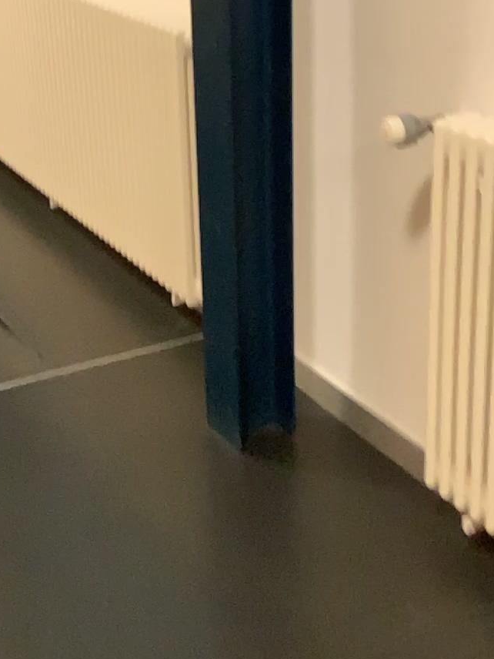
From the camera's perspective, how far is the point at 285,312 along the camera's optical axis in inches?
112

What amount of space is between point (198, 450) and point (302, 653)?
77 cm

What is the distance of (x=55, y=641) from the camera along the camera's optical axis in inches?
88.1

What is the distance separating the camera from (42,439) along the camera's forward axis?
2.95 meters

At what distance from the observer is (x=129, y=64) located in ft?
11.0

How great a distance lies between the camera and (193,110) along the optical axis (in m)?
2.76

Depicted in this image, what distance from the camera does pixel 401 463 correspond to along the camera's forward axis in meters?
2.77

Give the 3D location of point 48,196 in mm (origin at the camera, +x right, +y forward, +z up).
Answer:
(-699, 4305, 468)

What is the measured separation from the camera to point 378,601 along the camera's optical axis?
2.33 meters

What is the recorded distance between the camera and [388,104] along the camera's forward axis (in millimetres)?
2491

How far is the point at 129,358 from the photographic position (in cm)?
333

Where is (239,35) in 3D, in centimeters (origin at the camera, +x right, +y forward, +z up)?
(-2, 251, 60)

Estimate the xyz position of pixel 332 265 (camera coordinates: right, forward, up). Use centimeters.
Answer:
(19, 284, 15)
